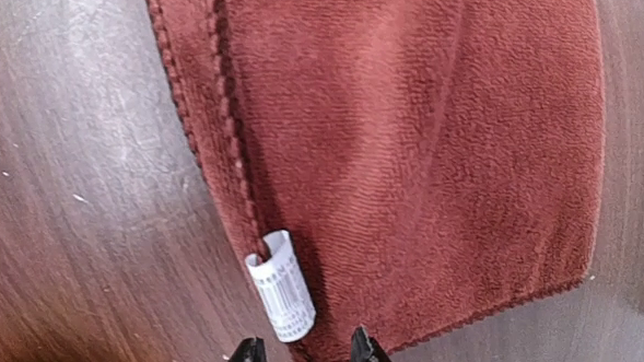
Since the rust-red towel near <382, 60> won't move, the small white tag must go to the right in the image to meet it.
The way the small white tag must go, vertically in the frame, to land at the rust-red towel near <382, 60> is up.
